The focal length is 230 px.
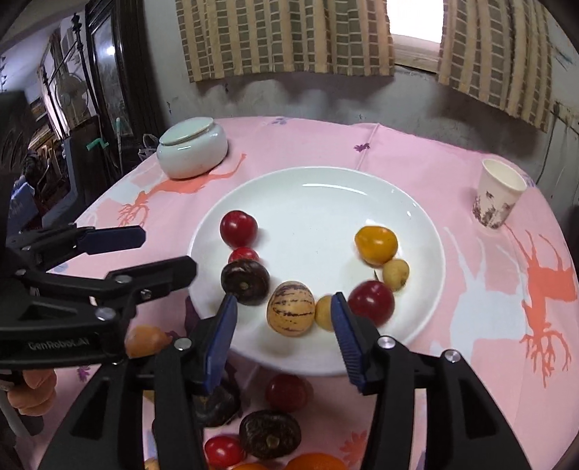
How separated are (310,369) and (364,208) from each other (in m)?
0.197

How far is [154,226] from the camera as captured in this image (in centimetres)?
30.0

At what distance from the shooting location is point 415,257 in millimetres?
212

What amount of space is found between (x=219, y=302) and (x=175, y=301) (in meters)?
0.057

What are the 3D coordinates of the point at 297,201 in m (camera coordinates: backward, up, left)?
(-0.295, 0.042, -0.010)

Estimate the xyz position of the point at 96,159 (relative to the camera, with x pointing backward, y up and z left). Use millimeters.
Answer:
(-1242, 586, 1445)

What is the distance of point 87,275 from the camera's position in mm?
244

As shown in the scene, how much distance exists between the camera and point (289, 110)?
93.4 centimetres

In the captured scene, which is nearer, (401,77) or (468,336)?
(468,336)

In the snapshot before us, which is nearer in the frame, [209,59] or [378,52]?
[378,52]

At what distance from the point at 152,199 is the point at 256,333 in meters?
0.308

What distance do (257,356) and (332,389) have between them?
0.066m

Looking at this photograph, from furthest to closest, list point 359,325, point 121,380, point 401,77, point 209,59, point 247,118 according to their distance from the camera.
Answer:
1. point 209,59
2. point 401,77
3. point 247,118
4. point 359,325
5. point 121,380

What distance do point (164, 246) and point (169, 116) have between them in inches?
53.86

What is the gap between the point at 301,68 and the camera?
0.707 metres

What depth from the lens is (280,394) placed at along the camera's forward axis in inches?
5.28

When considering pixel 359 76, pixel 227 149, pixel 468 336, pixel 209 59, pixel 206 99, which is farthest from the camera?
pixel 206 99

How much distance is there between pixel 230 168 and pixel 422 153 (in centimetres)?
34.8

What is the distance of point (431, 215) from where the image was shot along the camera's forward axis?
0.263 meters

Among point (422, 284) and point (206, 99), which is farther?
point (206, 99)

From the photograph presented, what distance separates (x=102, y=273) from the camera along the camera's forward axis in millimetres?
247

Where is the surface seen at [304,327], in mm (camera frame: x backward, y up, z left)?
(-160, -67, -11)

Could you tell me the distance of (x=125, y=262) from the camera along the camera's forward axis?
257 mm
